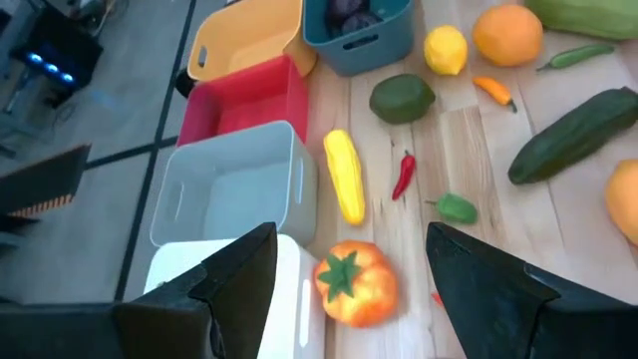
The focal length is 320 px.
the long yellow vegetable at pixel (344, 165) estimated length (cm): 11.7
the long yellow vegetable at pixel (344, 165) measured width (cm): 3.2
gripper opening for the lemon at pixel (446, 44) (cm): 4.7
